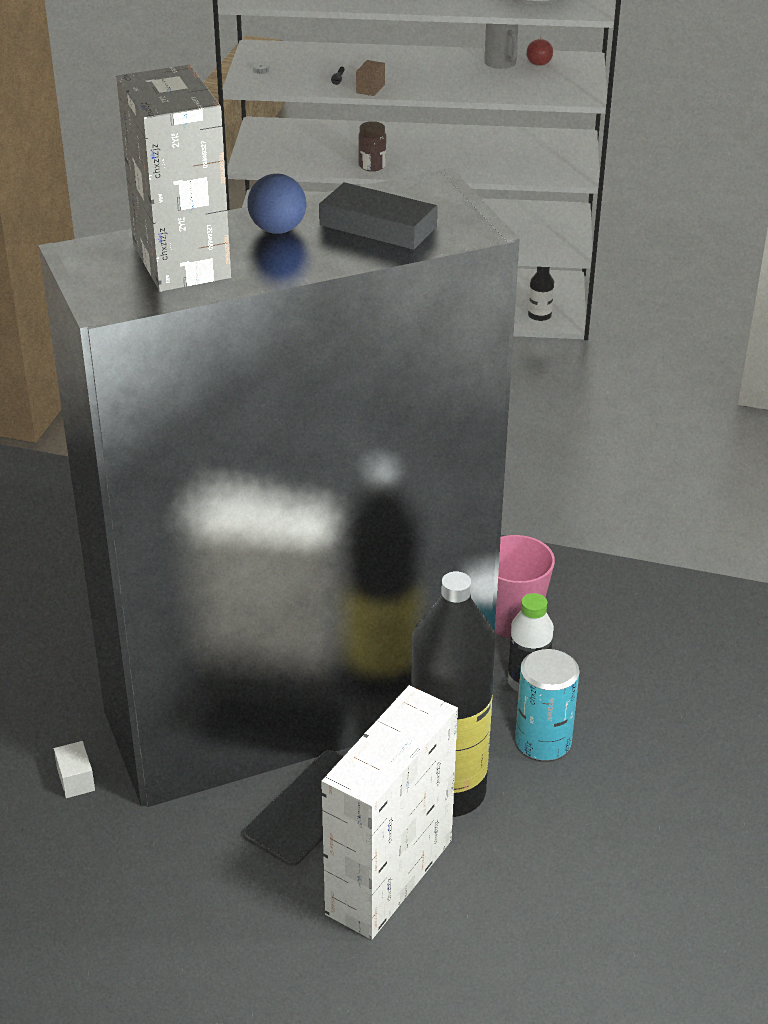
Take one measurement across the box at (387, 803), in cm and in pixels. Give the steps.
Physical size ≈ 24.1 cm
Opposite edges: (381, 927), (392, 703)
Apparent size = √((392 - 381)² + (927 - 703)²) = 224 px
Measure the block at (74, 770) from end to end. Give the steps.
Physical size ≈ 5.7 cm
Opposite edges: (68, 745), (81, 793)
Apparent size = √((81 - 68)² + (793 - 745)²) = 50 px
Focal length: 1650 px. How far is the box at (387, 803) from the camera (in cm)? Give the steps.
Distance = focal length × physical size / apparent size = 1650 × 24.1 / 224 = 177.5 cm
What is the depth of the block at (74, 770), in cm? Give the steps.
Distance = focal length × physical size / apparent size = 1650 × 5.7 / 50 = 188.1 cm
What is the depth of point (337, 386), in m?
1.612
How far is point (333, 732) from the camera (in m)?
1.906
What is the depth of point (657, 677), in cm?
202.6
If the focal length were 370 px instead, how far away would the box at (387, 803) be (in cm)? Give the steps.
Distance = focal length × physical size / apparent size = 370 × 24.1 / 224 = 39.8 cm
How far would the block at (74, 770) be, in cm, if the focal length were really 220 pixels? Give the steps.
Distance = focal length × physical size / apparent size = 220 × 5.7 / 50 = 25.1 cm
